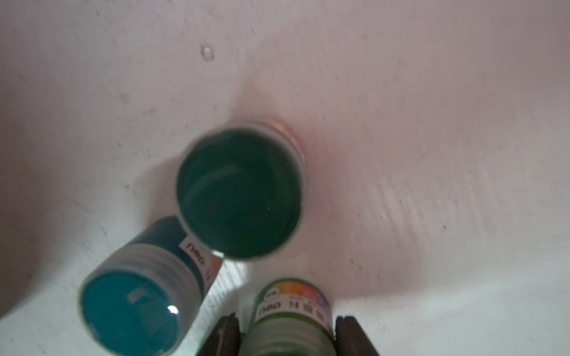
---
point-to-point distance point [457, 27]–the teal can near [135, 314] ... 0.127m.
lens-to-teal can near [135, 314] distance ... 0.078m.
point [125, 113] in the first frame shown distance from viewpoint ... 0.095m.
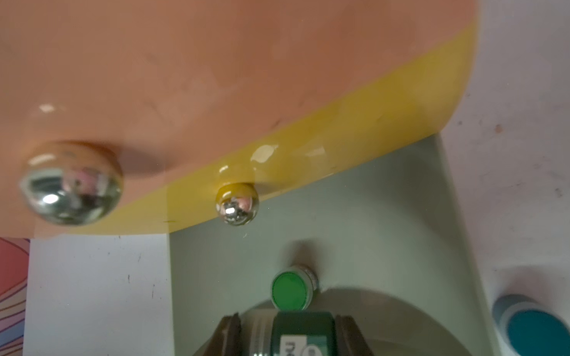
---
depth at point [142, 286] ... 0.369m.
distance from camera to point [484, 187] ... 0.200m.
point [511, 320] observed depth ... 0.157m.
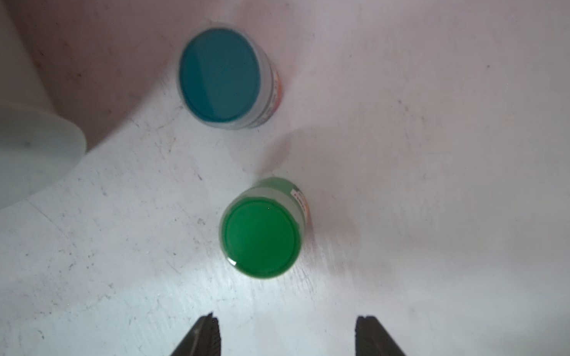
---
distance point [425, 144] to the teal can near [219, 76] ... 0.093m.
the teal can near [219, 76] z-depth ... 0.093m.
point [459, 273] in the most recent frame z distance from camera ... 0.124m.
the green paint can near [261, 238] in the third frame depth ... 0.103m.
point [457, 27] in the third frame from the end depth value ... 0.079m.
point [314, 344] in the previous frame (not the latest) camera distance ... 0.076m.
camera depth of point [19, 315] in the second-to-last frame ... 0.540m.
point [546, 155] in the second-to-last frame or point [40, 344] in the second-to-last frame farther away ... Point [40, 344] in the second-to-last frame.
